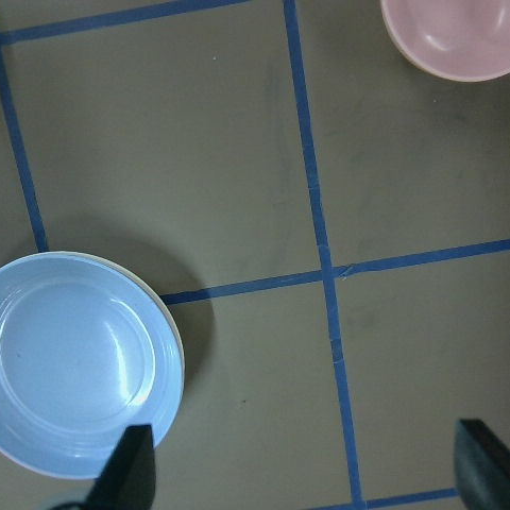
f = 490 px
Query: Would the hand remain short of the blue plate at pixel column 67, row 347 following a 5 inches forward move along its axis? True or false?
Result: true
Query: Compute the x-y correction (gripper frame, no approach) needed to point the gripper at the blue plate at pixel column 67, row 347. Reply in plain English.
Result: To center the blue plate at pixel column 67, row 347 on the tool axis, the gripper moves 7.6 inches to the left and 2.3 inches down.
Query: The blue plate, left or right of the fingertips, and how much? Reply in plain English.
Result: Roughly 7.6 inches to the left for the blue plate.
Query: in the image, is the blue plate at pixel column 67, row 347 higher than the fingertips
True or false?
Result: True.
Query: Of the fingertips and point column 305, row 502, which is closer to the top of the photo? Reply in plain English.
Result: The fingertips are nearer the top of the photo than point column 305, row 502.
